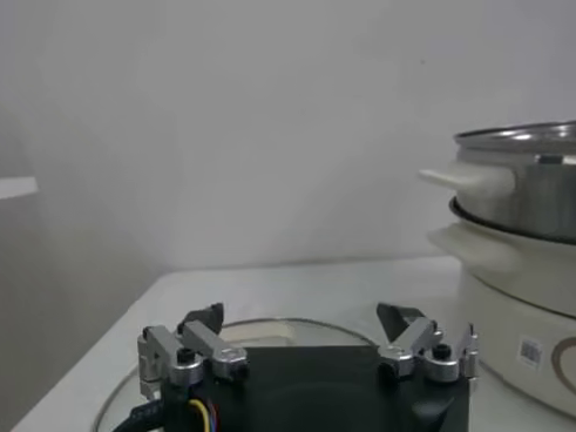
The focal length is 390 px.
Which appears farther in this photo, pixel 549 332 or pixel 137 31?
pixel 137 31

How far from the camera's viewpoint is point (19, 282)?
74.3 cm

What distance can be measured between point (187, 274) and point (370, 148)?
393 millimetres

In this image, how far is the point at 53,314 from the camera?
75.6 centimetres

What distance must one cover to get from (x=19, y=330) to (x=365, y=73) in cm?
83.1

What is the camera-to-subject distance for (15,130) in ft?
2.210

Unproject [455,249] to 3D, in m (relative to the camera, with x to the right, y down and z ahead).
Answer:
(0.146, 0.029, 0.338)

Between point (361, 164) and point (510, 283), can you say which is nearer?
point (510, 283)

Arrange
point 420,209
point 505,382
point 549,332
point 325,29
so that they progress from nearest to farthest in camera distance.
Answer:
point 549,332 → point 505,382 → point 325,29 → point 420,209

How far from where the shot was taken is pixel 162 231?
0.706 metres

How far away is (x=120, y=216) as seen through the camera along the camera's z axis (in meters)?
0.703

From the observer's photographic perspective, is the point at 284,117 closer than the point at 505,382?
No

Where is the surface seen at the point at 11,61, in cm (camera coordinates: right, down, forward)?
(-47.4, -26.3, 64.6)

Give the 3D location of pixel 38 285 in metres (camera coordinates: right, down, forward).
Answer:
(-0.492, 0.137, 0.743)

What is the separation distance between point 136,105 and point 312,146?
1.015 feet

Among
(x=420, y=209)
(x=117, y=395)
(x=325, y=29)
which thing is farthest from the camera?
(x=420, y=209)

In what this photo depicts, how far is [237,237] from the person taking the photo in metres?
0.703

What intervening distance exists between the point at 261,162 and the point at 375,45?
0.265 meters

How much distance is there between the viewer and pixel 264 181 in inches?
26.70

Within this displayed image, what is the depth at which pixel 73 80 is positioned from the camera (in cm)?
65.0

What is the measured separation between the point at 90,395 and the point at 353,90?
0.556m

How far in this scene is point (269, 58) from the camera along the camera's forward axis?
2.069ft

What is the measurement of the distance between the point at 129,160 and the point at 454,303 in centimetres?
57.0
